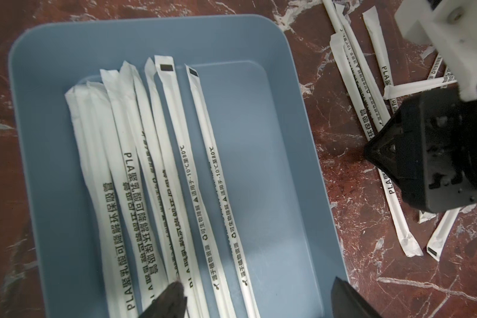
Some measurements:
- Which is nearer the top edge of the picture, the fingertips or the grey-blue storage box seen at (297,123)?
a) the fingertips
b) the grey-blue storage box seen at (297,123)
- b
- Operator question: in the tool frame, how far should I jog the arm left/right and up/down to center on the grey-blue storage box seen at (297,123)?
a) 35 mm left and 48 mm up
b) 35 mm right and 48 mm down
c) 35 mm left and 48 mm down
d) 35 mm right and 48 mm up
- d
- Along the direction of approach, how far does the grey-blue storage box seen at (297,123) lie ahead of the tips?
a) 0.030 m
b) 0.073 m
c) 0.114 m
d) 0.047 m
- c
